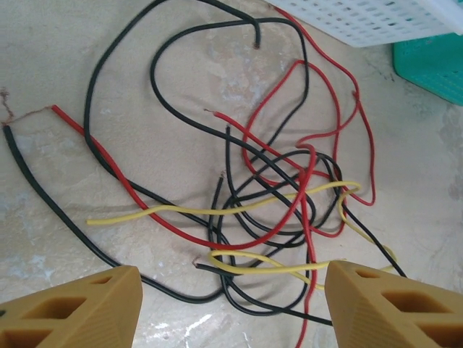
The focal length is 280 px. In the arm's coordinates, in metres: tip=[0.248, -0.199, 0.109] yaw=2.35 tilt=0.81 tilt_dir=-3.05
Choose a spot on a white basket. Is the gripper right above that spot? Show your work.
White basket: pixel (362, 23)
Spot straight below the gripper: (145, 245)
Gap right in the picture: about 0.157 m
Gap up in the picture: about 0.178 m
Picture right, in the arm's axes = (cos(yaw), sin(yaw)) = (cos(2.35), sin(2.35)) = (-0.703, 0.711)
Picture up, in the arm's axes = (-sin(yaw), cos(yaw)) = (-0.711, -0.703)
Move = gap right * picture right + gap up * picture up = 0.157 * (-0.703, 0.711) + 0.178 * (-0.711, -0.703) = (-0.237, -0.014) m
Target = tip + move = (0.248, -0.199) + (-0.237, -0.014) = (0.011, -0.213) m
Distance to move = sqrt((-0.237)^2 + (-0.014)^2) = 0.237 m
Lined up (within 0.02 m)? 0.237 >= 0.02, so no
